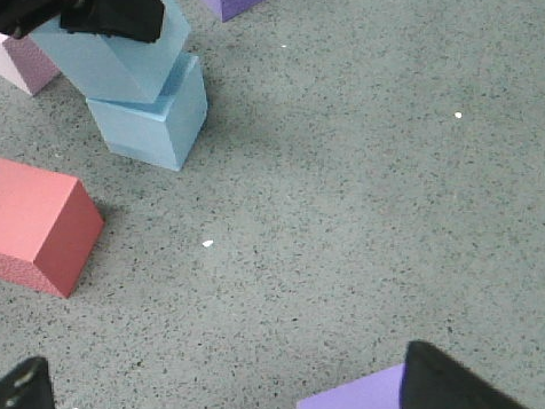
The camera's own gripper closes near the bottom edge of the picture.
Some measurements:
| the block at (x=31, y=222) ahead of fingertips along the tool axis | 22.6cm |
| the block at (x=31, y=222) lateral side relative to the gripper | Left |
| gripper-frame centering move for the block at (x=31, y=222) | Left by 12.1cm, down by 4.1cm |
